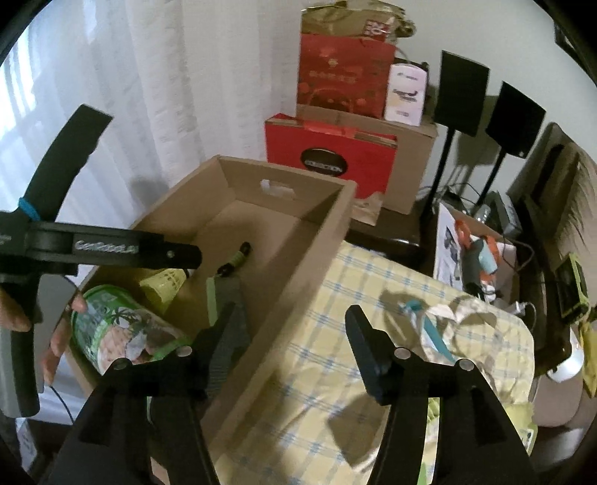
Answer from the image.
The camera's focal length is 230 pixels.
Tell me the distance from the viewpoint to the spot at [116, 354].
Answer: 131 millimeters
how far is the spot at [116, 354] from the spot at [166, 145] in real life
Answer: 264 millimeters
What's the camera's distance to the spot at [132, 286]?
Answer: 259 millimeters
Quick check: how far is the spot at [409, 130] from the spot at [132, 286]?
Answer: 629 millimeters
Which is further off, the spot at [409, 130] or the spot at [118, 316]?
Answer: The spot at [409, 130]
Distance of the spot at [166, 145] from the lens?
Answer: 261 millimeters
Pick the nearer of the spot at [405, 255] and the spot at [328, 100].
Answer: The spot at [328, 100]
